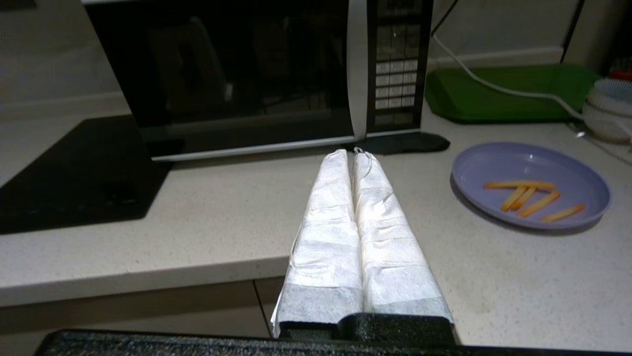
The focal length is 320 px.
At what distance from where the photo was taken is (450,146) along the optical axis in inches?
22.68

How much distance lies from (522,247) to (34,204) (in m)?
0.744

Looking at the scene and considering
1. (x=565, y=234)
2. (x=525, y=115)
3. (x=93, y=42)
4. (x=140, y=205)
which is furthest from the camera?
(x=93, y=42)

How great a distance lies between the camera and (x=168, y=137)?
545 mm

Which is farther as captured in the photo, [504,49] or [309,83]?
[504,49]

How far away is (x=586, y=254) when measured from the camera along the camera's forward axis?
1.192 feet

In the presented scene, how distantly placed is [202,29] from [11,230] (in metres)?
0.424

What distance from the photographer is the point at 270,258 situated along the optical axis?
1.318 feet

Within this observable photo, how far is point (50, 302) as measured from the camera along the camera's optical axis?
1.380 feet

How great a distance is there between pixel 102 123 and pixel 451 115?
0.832 meters

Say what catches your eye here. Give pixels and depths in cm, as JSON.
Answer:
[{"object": "silver-grey microwave", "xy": [256, 74], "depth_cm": 49.1}]

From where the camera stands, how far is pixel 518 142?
520mm

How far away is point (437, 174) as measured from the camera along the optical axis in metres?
0.511

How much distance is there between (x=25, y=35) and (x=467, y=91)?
3.480ft

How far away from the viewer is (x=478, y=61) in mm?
861

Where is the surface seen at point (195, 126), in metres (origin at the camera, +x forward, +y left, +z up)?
(0.536, 0.207, 0.089)

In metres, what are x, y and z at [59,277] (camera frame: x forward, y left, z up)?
(0.404, 0.334, -0.126)
